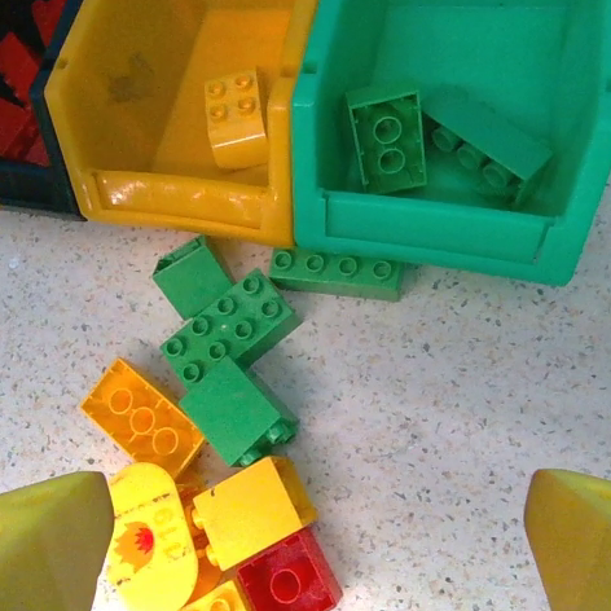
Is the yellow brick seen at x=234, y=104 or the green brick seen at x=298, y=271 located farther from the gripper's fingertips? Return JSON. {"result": "yellow brick"}
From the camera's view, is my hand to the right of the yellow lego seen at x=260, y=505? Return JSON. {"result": true}
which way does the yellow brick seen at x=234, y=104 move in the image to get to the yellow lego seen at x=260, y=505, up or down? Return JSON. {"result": "down"}
